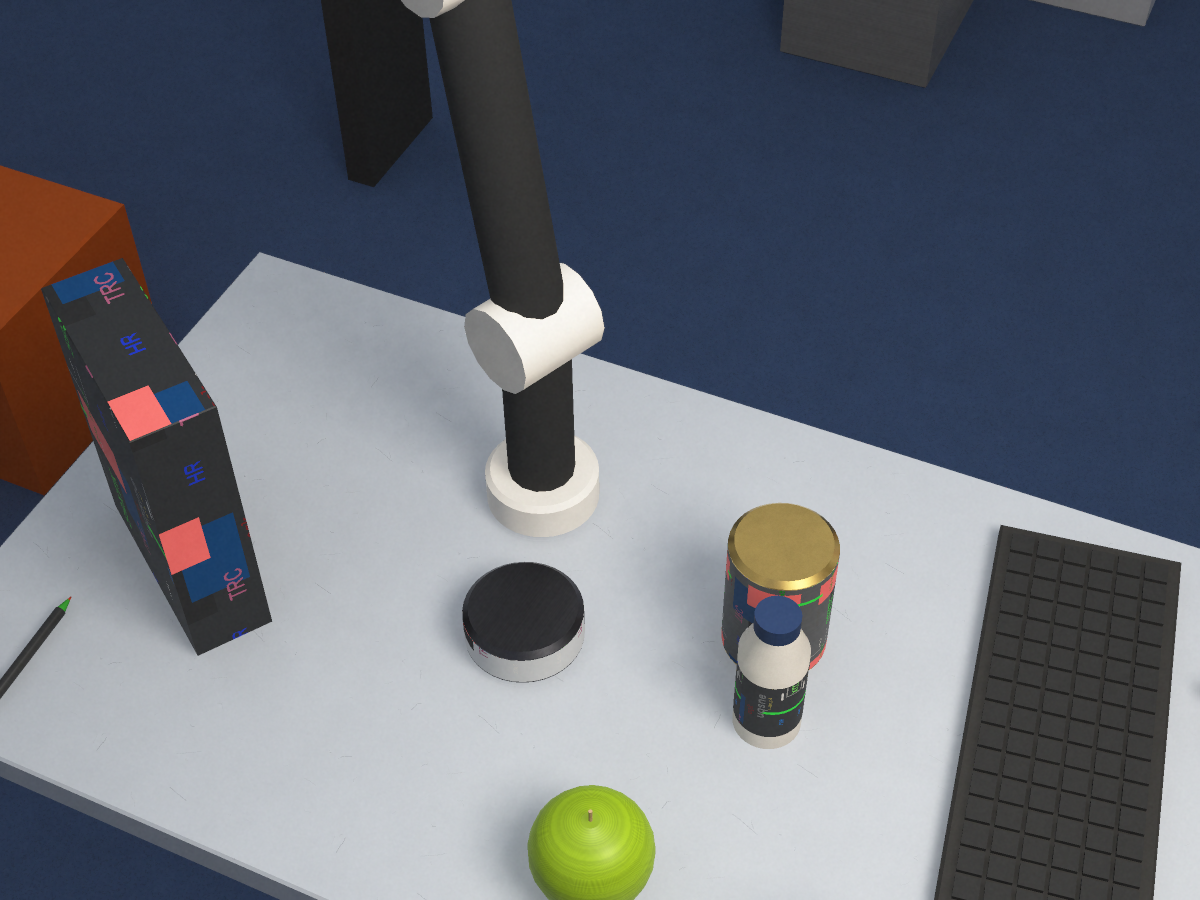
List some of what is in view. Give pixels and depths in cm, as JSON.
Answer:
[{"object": "keyboard", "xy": [1064, 726], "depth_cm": 113.5}, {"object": "box", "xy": [160, 452], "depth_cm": 105.4}]

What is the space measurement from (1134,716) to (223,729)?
2.015 ft

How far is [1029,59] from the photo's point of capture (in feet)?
9.011

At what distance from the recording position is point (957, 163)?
257.1 centimetres

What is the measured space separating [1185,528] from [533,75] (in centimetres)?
125.5

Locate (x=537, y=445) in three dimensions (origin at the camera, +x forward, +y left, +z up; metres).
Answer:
(1.217, 0.045, 0.003)

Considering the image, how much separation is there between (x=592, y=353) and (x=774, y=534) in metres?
1.201

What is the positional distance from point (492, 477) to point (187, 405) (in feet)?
0.911

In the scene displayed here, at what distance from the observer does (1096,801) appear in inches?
43.19

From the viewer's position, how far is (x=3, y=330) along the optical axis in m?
1.968

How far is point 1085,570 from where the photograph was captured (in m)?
1.226

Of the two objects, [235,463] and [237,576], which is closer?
[237,576]

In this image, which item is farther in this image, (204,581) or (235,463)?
(235,463)

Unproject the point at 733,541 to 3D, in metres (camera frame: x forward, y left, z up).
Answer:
(1.125, -0.088, -0.060)

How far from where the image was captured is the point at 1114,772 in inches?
43.75

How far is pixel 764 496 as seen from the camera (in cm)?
129.5

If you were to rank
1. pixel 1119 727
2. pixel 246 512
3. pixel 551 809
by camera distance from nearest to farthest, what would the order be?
pixel 551 809 < pixel 1119 727 < pixel 246 512

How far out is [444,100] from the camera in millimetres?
2690
